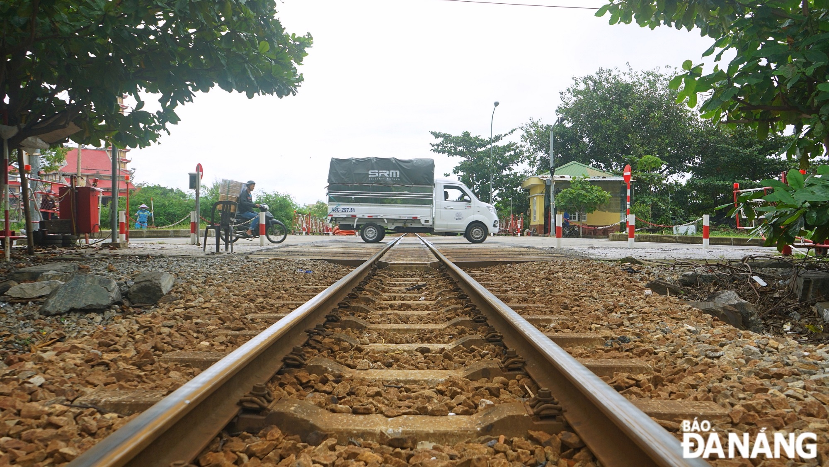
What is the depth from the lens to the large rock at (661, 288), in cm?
465.2
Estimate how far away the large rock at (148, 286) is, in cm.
424.2
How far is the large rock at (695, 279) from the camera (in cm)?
507.8
